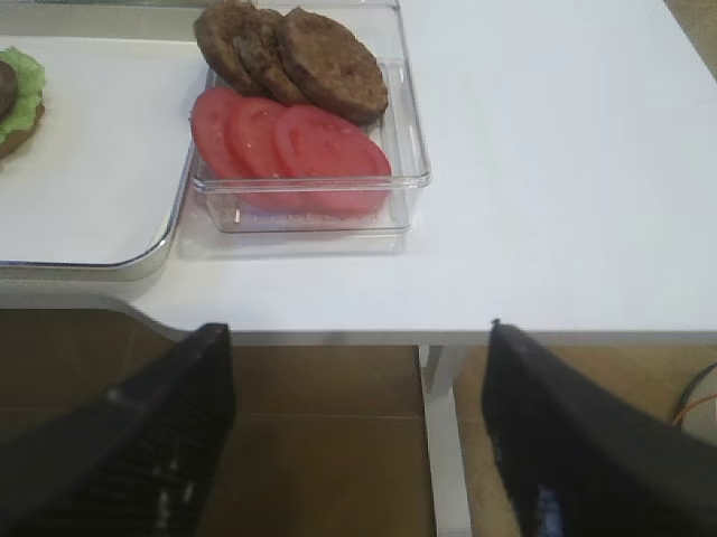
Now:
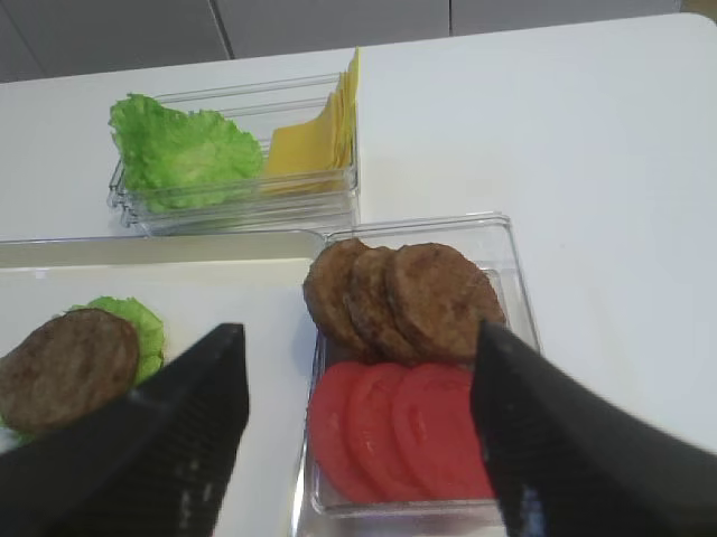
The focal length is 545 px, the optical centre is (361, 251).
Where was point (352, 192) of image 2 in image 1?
out of view
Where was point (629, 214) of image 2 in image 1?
[504, 35]
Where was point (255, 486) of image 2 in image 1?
[136, 205]
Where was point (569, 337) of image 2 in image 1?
[441, 115]
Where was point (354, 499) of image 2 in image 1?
[232, 182]
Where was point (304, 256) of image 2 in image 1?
hidden
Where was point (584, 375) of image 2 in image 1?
[450, 141]
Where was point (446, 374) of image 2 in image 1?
[328, 117]
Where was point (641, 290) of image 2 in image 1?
[506, 87]
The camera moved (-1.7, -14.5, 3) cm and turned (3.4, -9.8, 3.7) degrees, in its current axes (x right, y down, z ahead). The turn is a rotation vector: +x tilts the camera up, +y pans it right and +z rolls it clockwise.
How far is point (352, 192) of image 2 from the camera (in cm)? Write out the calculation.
In image 1: out of view, so can't triangulate
Depth by eye ≈ 44.6 cm
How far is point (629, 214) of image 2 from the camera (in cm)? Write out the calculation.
In image 1: (504, 35)
Lens distortion: small
With the camera's turn undone = (504, 35) rotated by (-3.4, 9.8, -3.7) degrees = (591, 48)
Shift in y = 48 − 214 = -166 px
Pixels from centre = 48 − 251 = -203 px
Depth = (focal length × move down − pixels from centre × move ahead) ÷ shift = (545 × (-14.5) − (-203) × 3) ÷ (-166) = (-7902.5 − (-609)) ÷ (-166) = -7293.5 ÷ (-166) = 43.9 cm
